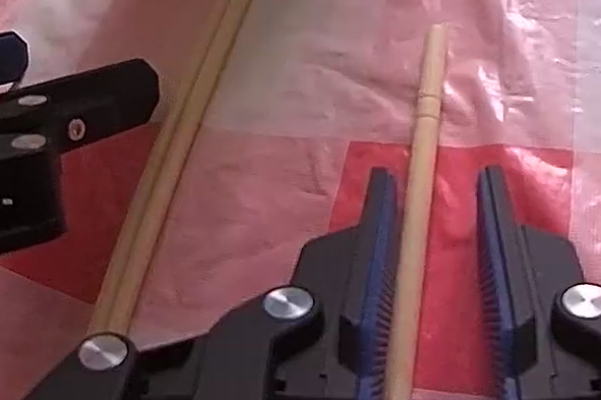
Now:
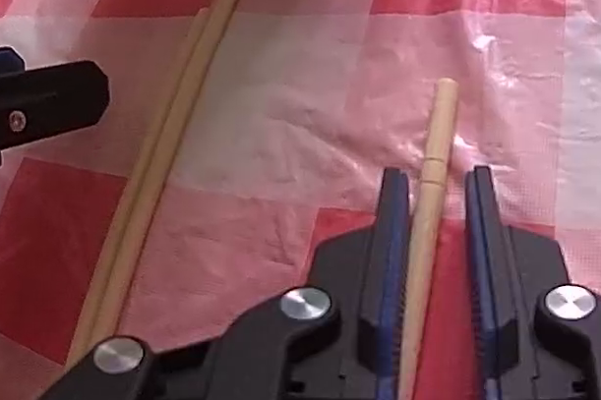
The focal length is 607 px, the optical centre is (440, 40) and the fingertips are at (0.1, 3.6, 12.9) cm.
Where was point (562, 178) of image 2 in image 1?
[578, 107]
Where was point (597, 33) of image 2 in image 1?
out of view
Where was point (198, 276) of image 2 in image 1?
[233, 209]
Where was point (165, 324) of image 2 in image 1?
[199, 258]
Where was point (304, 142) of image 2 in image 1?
[335, 83]
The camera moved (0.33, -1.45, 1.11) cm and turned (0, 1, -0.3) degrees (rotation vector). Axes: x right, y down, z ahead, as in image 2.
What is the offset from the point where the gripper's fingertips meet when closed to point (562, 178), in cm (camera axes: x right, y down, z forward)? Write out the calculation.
Match in image 1: (578, 107)
Lens distortion: small
Without the rotation = (578, 107) rotated by (0, -1, 0.3) degrees = (567, 107)
Shift in y = 107 − 178 = -71 px
Pixels from centre = 107 − 40 = 67 px
Depth = (focal length × move down − pixels from centre × move ahead) / shift = (607 × (-1.45) − 67 × 1.11) / (-71) = (-880.15 − 74.37) / (-71) = -954.52 / (-71) = 13.4 cm
Right of the camera = (x − centre x) × depth / focal length = (562 − 440) × 13.4 / 607 = 2.7 cm
Down from the camera = (y − centre y) × depth / focal length = (178 − 40) × 13.4 / 607 = 3.0 cm
Offset = (right, down, depth) − fingertips = (2.7, 3.0, 13.4) − (0.1, 3.6, 12.9) = (2.6, -0.6, 0.5) cm
If I closed now, would that point be between the fingertips? maybe
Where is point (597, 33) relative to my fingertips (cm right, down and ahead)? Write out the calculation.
Match in image 1: out of view, so can't triangulate
Depth by eye ≈ 15.2 cm
Right of the camera = (x − centre x) × depth / focal length = (597 − 440) × 15.2 / 607 = 3.9 cm
Down from the camera = (y − centre y) × depth / focal length = (33 − 40) × 15.2 / 607 = -0.2 cm
Offset = (right, down, depth) − fingertips = (3.9, -0.2, 15.2) − (0.1, 3.6, 12.9) = (3.8, -3.8, 2.3) cm
If I closed now, would that point be between the fingertips? no
